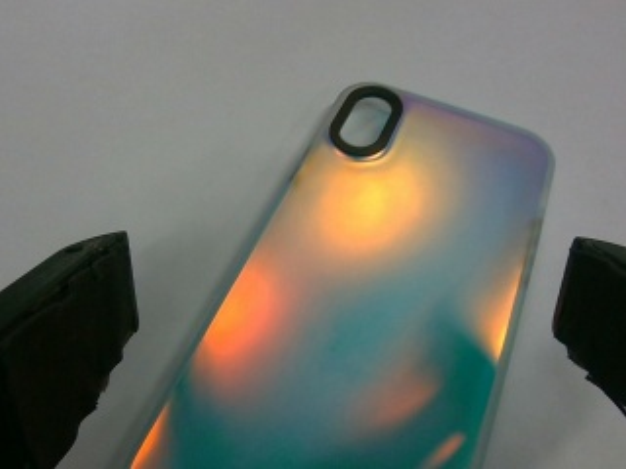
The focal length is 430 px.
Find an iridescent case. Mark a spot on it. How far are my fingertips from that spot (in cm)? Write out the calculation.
Where the fingertips would meet: pixel (341, 263), depth ≈ 11.4 cm
Iridescent case: pixel (341, 376), depth ≈ 11.2 cm
Forward = object depth − fingertip depth = 11.2 − 11.4 = -0.2 cm
Right of the fingertips ≈ 0.0 cm
Down from the fingertips ≈ 3.0 cm
Straight-line distance = √(forward² + right² + down²) = √((-0.2)² + 0.0² + 3.0²) = 3.0 cm
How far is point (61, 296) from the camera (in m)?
0.067
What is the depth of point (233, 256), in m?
0.130
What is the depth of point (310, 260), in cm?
12.6
